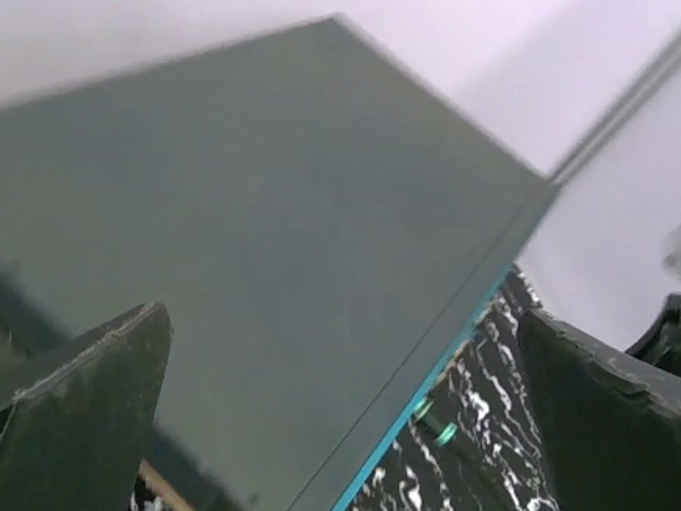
Please tell me the depth of the surface at (572, 237) as seen from the camera. Report lengths in cm. Digits only.
=> 107.8
Please tell me the depth of the surface at (54, 358) as seen from the camera. Report lengths in cm. Digits only.
=> 10.7
Please tell me the depth of the surface at (677, 107) as seen from the camera. Report lengths in cm. Digits only.
=> 92.9
Please tell me the depth of the surface at (132, 127) as seen from the camera. Report lengths in cm. Digits only.
=> 38.0
Please tell me the depth of the surface at (190, 463) as seen from the camera. Report lengths in cm. Digits only.
=> 26.9
Please tell me the depth of the surface at (312, 144) as seen from the camera. Report lengths in cm. Digits only.
=> 45.3
Distance of the surface at (207, 68) from the lens in cm? Digits only.
=> 45.7
